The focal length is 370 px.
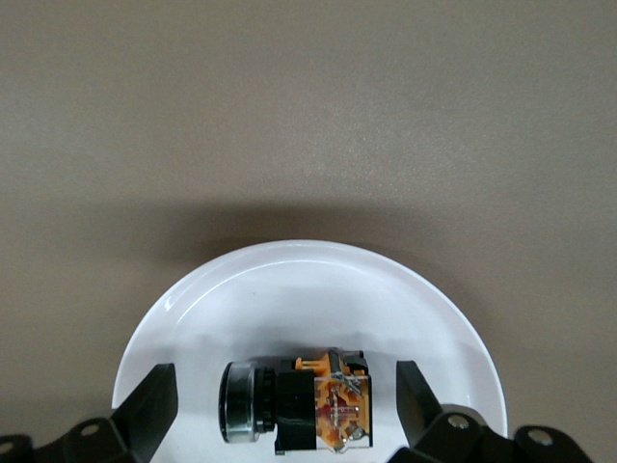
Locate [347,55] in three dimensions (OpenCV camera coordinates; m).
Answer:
(0.017, -0.083, 0.173)

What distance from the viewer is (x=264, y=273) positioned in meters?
0.18

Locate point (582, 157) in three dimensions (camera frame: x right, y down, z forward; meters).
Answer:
(0.128, -0.035, 0.174)

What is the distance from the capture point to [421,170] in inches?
7.00

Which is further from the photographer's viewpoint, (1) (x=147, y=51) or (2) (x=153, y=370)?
(1) (x=147, y=51)

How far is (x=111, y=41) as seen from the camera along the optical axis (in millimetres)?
177

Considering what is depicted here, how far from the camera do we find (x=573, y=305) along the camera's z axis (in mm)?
182

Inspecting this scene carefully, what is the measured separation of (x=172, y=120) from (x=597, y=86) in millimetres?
200

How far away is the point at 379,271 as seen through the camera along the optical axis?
177 millimetres

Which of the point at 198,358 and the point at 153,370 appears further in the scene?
the point at 198,358

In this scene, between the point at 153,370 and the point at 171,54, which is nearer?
the point at 153,370

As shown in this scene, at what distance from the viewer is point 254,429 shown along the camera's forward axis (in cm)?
16.4

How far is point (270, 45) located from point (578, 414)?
0.24m

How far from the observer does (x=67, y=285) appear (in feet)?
0.63

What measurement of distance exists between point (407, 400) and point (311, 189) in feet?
0.33

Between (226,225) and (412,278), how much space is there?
0.09m

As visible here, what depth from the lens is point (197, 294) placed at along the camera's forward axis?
18.1 centimetres
